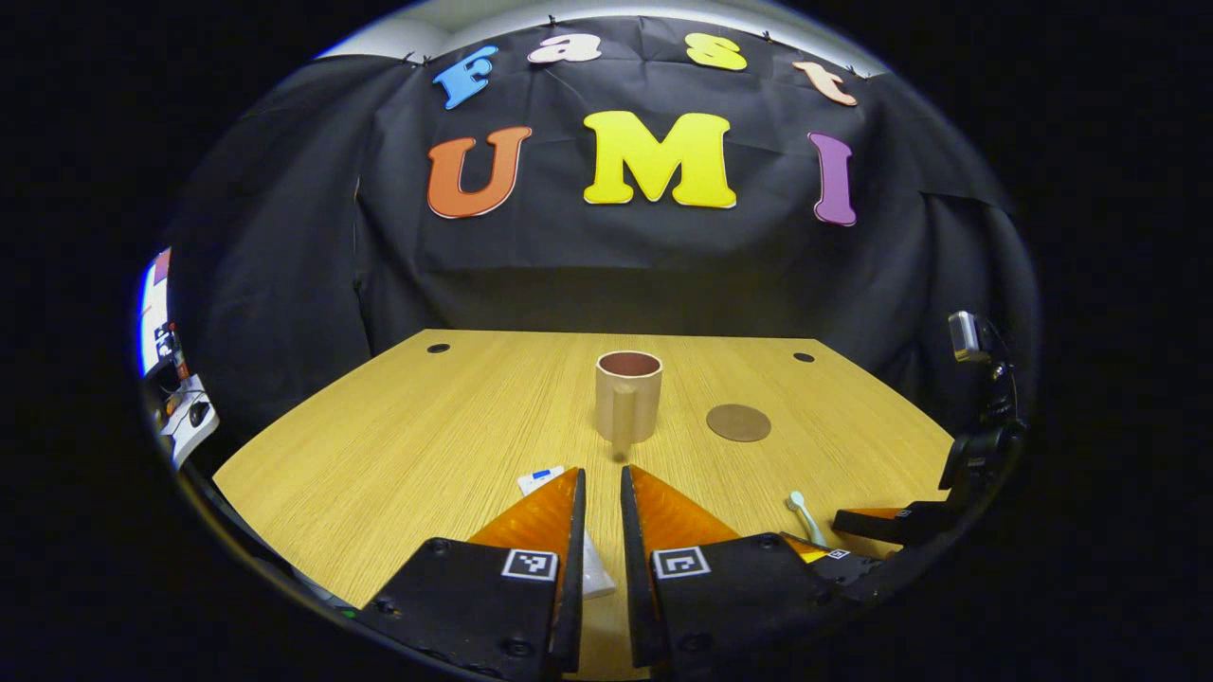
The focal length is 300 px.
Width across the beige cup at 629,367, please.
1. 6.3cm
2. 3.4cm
1
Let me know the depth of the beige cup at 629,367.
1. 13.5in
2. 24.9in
1
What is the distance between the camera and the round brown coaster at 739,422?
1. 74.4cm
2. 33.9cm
2
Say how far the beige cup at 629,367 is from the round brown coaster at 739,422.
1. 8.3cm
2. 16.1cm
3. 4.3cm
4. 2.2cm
2
